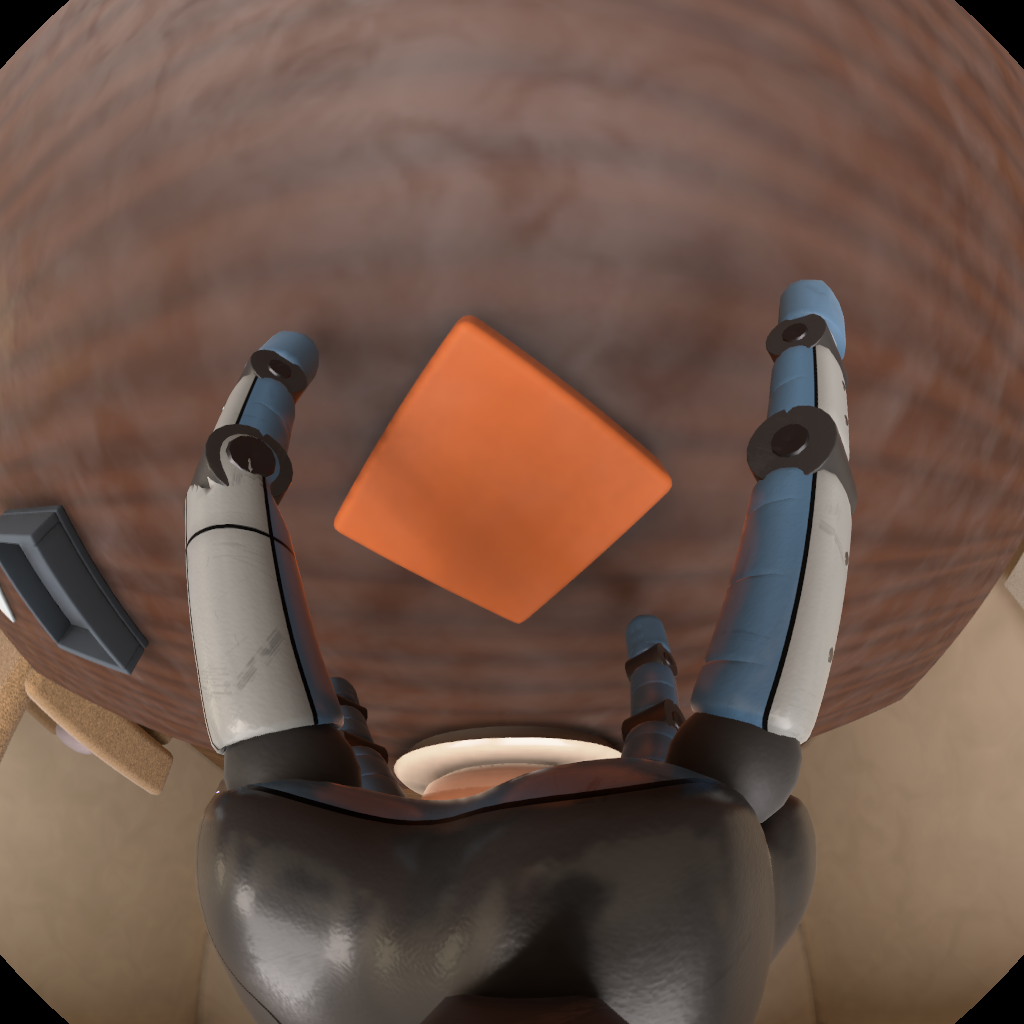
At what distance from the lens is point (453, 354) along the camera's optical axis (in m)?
0.107

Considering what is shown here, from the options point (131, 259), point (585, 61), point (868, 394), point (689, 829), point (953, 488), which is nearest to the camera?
point (689, 829)

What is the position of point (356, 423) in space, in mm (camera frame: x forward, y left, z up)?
(138, 56, 32)

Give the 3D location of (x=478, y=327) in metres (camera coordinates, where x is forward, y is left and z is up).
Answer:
(0.105, 0.009, 0.051)

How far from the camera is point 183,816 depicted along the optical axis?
82.21 inches

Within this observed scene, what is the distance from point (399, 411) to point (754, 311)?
0.127 meters

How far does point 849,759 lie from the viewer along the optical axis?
202.4cm

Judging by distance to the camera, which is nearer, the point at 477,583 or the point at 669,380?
the point at 669,380

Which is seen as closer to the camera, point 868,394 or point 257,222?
point 257,222

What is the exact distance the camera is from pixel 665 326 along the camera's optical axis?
0.394 ft

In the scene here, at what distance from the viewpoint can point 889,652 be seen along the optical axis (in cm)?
26.8

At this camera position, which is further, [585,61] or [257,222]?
[257,222]

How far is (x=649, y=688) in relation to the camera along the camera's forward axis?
0.431ft

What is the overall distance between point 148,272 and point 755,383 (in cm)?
24.1

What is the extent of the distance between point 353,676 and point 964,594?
0.586 meters

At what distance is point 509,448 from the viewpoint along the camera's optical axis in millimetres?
124

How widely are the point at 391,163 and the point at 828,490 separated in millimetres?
138

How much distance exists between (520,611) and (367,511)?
74 millimetres

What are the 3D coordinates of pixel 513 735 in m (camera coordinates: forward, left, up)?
(0.255, -0.001, -0.155)

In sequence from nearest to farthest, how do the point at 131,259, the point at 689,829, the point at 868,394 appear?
the point at 689,829 → the point at 131,259 → the point at 868,394

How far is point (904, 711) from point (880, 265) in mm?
3294

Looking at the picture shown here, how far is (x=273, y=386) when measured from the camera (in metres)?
0.075

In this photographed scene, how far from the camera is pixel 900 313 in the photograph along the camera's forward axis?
0.346ft
